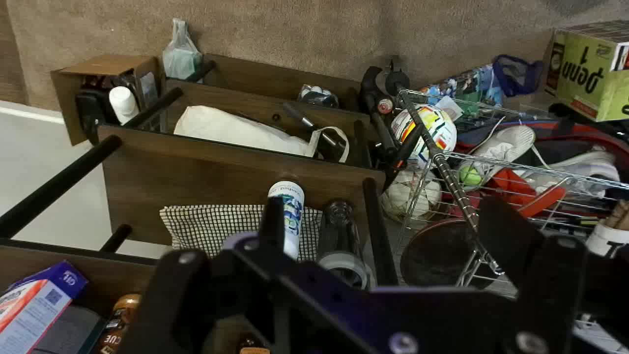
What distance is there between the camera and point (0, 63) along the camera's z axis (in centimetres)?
220.0

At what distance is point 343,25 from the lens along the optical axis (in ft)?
6.387

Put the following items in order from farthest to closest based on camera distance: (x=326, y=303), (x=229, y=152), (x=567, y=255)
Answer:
(x=229, y=152)
(x=567, y=255)
(x=326, y=303)

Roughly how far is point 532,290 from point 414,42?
205.5 centimetres

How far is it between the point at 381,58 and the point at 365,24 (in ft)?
0.656

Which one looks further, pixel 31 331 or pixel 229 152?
pixel 229 152

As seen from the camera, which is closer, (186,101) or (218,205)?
(218,205)

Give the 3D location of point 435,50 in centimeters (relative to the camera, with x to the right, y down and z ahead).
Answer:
(64.1, -68.5, 194.6)

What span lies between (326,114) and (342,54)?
1.873 feet

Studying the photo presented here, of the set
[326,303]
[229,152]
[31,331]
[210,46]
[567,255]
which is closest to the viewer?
[326,303]

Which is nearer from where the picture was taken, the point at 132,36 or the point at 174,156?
the point at 174,156

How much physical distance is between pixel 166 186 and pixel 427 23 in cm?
154.0

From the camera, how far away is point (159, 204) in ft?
3.695

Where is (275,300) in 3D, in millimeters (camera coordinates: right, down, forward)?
(-11, 33, 97)

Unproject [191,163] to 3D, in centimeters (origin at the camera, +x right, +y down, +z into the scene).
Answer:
(-36.8, -4.2, 105.8)

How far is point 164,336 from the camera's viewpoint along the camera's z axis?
0.078 meters

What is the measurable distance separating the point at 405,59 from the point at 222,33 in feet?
3.403

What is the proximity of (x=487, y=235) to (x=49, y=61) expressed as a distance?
2.886 m

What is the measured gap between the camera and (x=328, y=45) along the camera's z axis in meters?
2.008

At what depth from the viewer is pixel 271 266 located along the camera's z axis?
10.1 centimetres

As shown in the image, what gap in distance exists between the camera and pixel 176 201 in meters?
1.119

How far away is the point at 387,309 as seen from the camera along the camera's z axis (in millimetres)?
79

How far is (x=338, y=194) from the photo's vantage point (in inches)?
39.53
